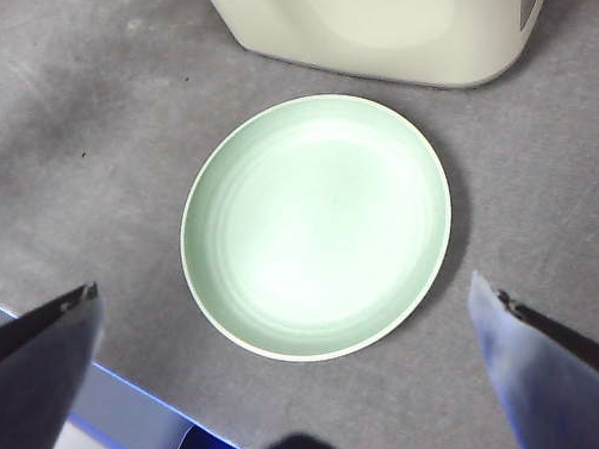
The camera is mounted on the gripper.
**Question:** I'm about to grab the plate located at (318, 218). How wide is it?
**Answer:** 7.8 in

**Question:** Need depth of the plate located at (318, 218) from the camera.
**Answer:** 15.9 in

